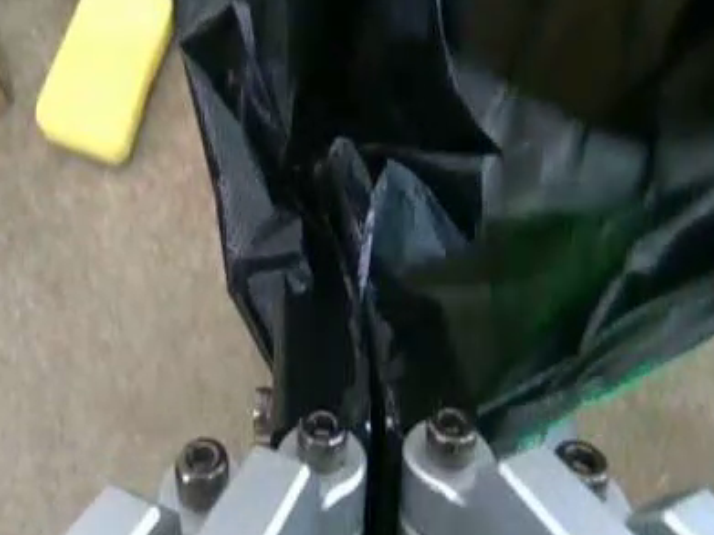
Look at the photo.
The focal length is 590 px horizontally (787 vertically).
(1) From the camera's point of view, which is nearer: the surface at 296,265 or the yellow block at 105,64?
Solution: The surface at 296,265
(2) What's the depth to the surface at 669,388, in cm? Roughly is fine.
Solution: 49 centimetres
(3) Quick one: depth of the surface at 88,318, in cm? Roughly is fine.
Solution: 44 centimetres
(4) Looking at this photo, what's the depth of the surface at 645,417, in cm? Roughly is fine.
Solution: 47 centimetres
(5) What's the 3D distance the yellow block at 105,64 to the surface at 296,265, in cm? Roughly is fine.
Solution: 41 centimetres
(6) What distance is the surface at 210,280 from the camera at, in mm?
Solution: 460 millimetres
